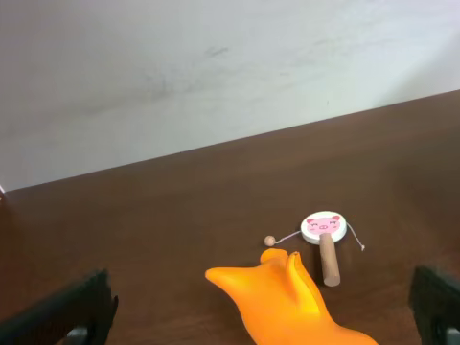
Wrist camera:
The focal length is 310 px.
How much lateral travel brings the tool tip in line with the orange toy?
Approximately 5mm to the right.
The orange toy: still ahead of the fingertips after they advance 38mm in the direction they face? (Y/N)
Y
